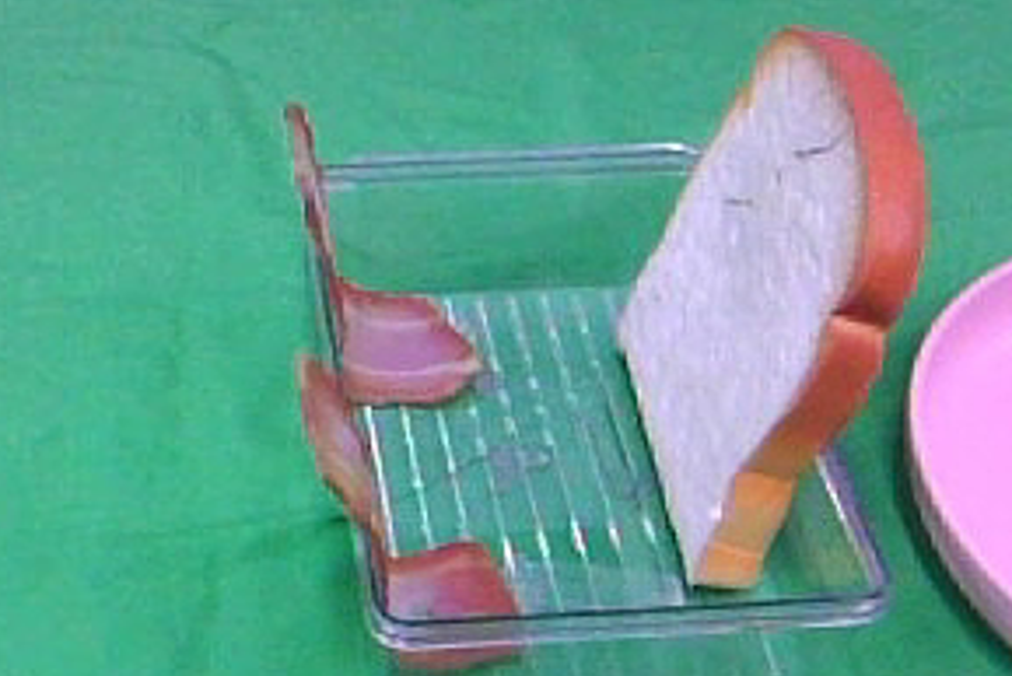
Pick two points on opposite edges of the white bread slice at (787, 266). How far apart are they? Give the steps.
Physical size ≈ 13.5 cm
Edges: (668, 505), (884, 73)
Apparent size = sqrt((884 - 668)^2 + (505 - 73)^2) = 483 px
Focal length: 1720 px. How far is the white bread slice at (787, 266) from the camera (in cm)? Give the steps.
Depth = focal length * physical size / apparent size = 1720 * 13.5 / 483 = 48.1 cm
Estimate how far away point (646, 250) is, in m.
0.584
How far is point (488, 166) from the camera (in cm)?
56.1
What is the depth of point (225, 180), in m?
0.624
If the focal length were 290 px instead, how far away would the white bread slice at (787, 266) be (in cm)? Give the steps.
Depth = focal length * physical size / apparent size = 290 * 13.5 / 483 = 8.1 cm
